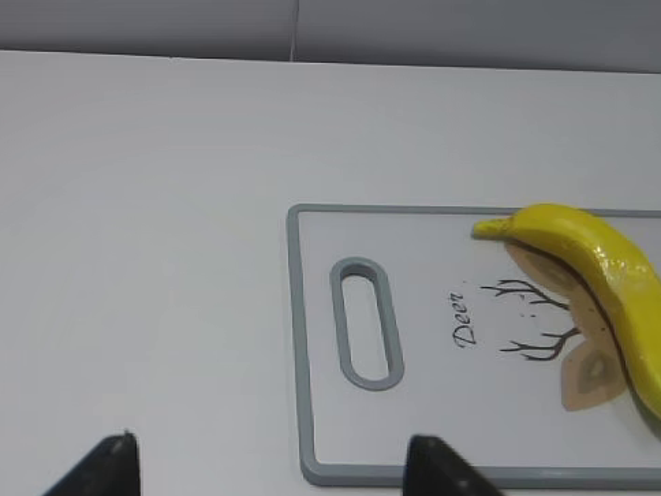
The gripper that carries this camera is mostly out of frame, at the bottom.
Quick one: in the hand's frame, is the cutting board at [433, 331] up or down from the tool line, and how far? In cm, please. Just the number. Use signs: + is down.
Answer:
9.6
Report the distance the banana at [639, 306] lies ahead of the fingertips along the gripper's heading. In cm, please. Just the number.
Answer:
29.3
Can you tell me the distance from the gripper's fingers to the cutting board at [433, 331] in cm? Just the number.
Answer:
34.0
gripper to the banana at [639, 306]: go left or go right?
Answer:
right
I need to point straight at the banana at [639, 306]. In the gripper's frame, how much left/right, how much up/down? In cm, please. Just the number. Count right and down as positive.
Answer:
(23.2, 7.4)
